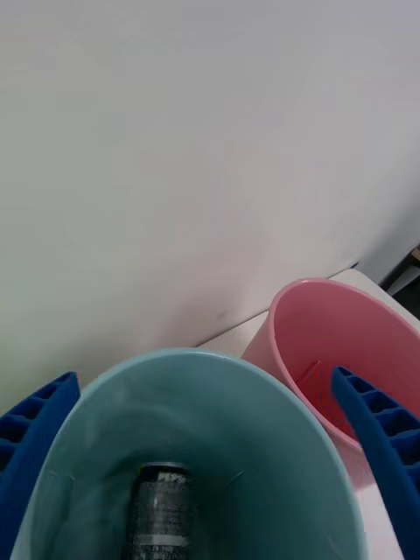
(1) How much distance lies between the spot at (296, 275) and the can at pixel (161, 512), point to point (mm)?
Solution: Roughly 419 millimetres
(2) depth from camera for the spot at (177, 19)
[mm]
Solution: Roughly 183 millimetres
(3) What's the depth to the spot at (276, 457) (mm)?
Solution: Roughly 240 millimetres
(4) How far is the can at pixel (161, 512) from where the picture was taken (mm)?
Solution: Roughly 271 millimetres
